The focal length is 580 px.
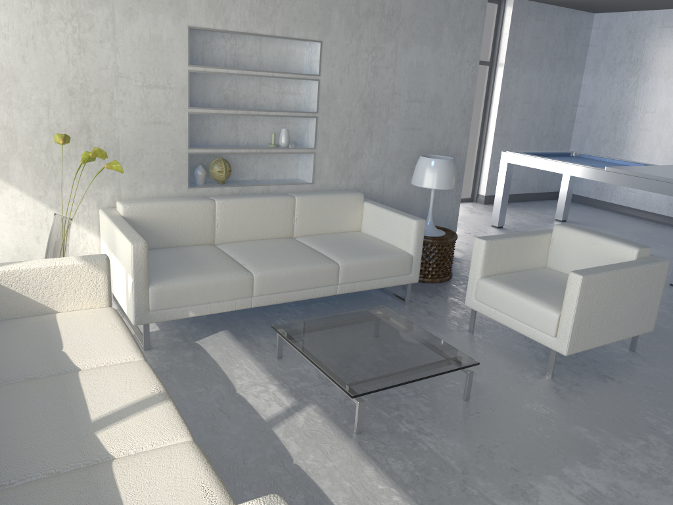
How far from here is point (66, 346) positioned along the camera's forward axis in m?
2.23

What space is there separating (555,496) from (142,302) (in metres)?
2.07

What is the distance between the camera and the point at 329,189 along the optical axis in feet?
14.3

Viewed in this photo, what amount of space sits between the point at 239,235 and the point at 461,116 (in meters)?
2.20

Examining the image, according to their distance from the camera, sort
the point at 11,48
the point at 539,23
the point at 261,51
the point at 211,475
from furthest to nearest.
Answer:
the point at 539,23
the point at 261,51
the point at 11,48
the point at 211,475

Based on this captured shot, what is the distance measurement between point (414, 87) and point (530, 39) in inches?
139

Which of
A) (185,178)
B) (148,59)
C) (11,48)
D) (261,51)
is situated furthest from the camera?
(261,51)

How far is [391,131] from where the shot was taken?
4498mm

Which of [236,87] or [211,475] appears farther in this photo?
[236,87]

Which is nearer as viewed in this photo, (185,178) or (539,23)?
(185,178)

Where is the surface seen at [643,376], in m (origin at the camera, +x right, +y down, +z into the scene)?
(1.68, 0.68, 3.19)

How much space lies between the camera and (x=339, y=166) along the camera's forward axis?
4.34 meters

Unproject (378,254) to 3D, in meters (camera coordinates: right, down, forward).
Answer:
(0.27, 0.01, 3.74)

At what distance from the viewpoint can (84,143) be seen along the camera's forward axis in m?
3.38

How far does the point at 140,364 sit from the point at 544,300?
208 centimetres

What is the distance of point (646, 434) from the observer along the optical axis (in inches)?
104

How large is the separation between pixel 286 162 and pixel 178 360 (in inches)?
74.0

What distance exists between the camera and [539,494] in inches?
86.1

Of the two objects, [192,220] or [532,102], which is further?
[532,102]

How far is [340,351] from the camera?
279cm

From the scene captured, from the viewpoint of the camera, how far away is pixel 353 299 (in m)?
3.99

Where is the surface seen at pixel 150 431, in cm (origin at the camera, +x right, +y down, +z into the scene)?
(-56, 54, 177)

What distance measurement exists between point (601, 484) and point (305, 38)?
3.11 m
